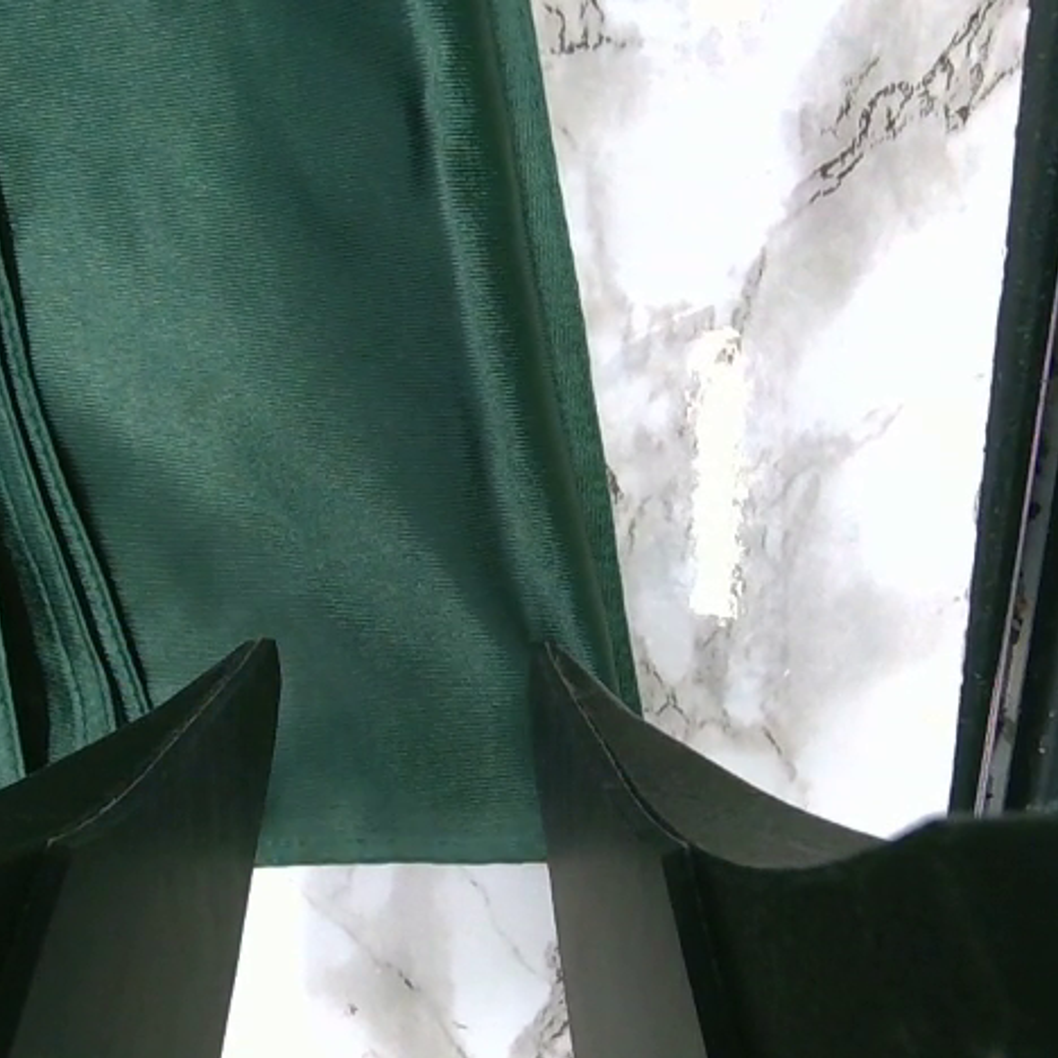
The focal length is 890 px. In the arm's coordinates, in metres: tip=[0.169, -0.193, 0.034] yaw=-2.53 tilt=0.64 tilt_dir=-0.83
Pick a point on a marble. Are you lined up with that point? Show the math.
Marble: pixel (787, 170)
Going straight down, the gripper lands at: (411, 639)
Gap right in the picture ≈ 0.062 m
Gap up in the picture ≈ 0.080 m
Picture right, in the arm's axes = (cos(yaw), sin(yaw)) = (cos(-2.53), sin(-2.53)) = (-0.819, -0.574)
Picture up, in the arm's axes = (-sin(yaw), cos(yaw)) = (0.574, -0.819)
Move = gap right × picture right + gap up × picture up = 0.062 × (-0.819, -0.574) + 0.080 × (0.574, -0.819) = (-0.005, -0.101) m
New position = tip + move = (0.169, -0.193) + (-0.005, -0.101) = (0.164, -0.294) m
Distance to move = √((-0.005)² + (-0.101)²) = 0.101 m
Lined up (within 0.02 m)? 0.101 ≥ 0.02, so no
